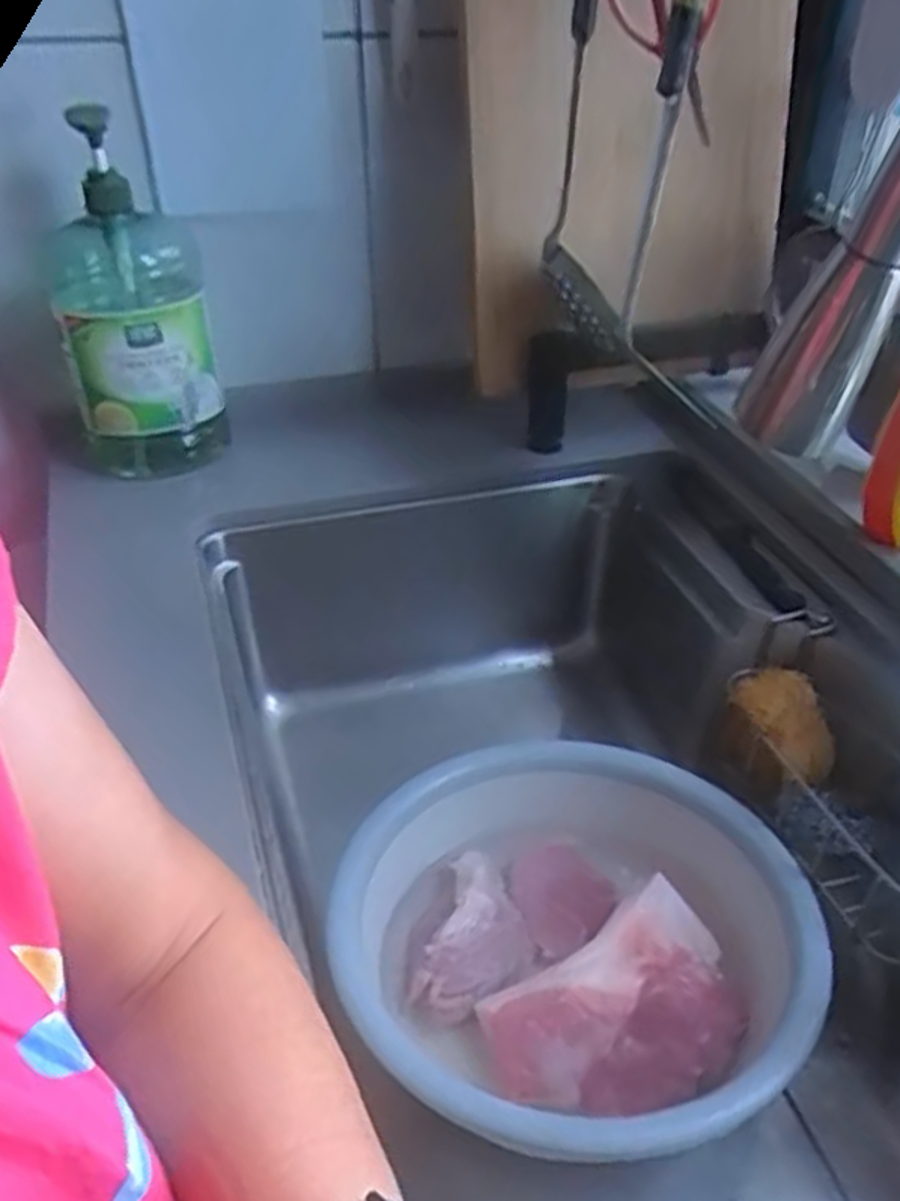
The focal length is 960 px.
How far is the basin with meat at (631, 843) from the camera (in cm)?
66.5
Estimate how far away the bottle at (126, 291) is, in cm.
79.9
